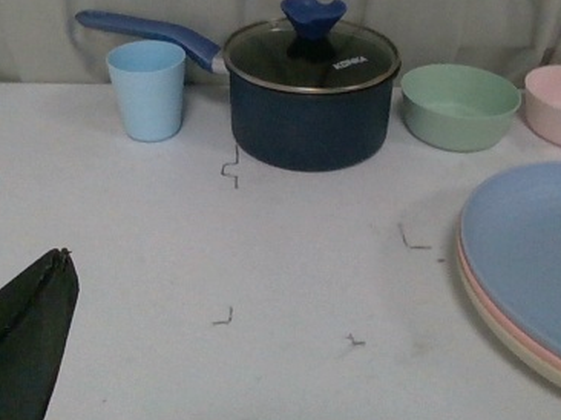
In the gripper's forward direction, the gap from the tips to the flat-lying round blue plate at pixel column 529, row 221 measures 12in.
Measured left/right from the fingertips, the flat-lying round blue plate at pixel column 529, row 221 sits 8in to the right.
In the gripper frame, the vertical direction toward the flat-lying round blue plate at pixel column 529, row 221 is down.
